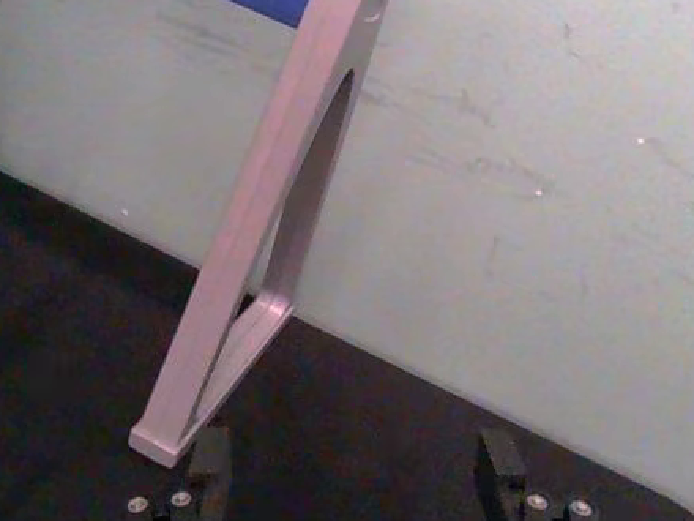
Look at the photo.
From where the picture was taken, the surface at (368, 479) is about 13.3 in away.
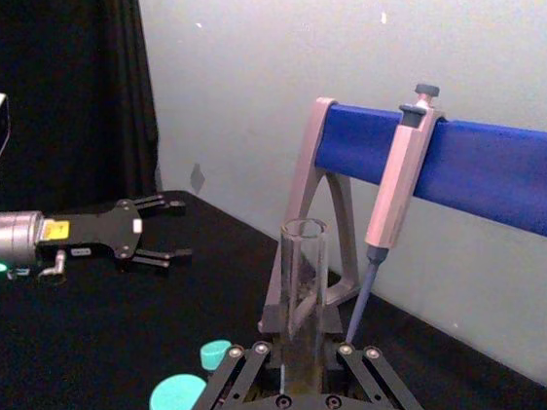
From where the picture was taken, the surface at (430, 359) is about 16.5 in away.
